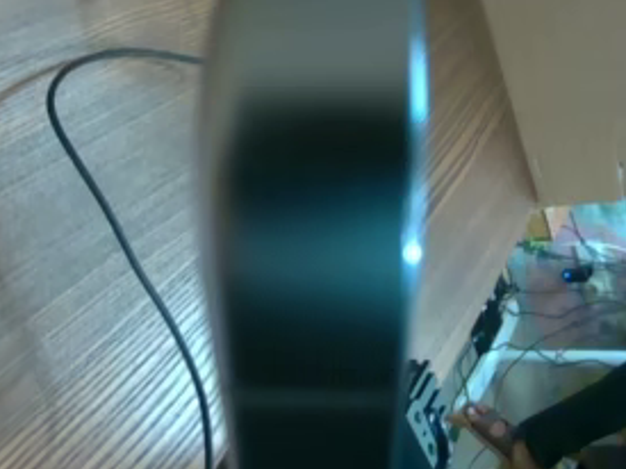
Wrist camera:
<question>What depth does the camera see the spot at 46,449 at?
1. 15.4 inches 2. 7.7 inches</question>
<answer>1</answer>
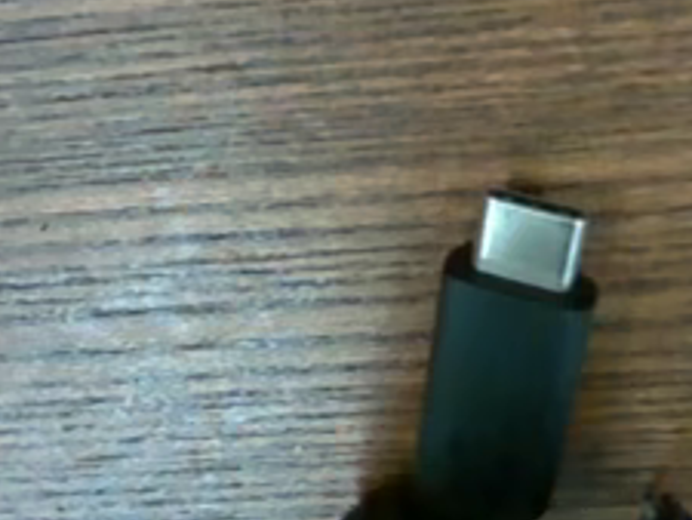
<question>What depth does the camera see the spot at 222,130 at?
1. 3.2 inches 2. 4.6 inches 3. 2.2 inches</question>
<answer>1</answer>
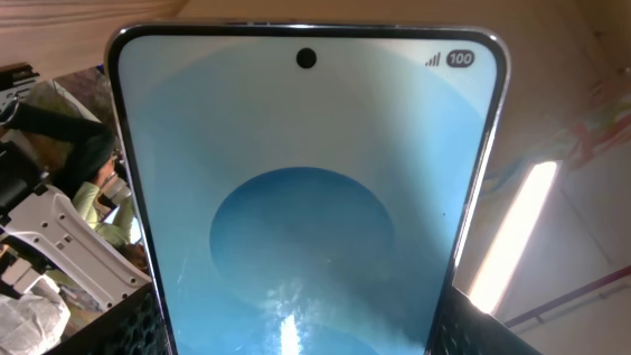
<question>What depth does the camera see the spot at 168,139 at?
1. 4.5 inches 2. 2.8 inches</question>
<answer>2</answer>
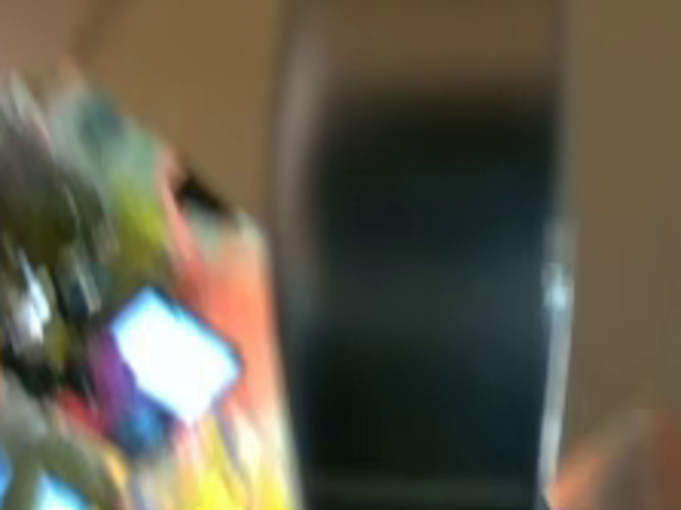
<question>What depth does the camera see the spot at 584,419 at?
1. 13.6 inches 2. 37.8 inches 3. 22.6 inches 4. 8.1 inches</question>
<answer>2</answer>
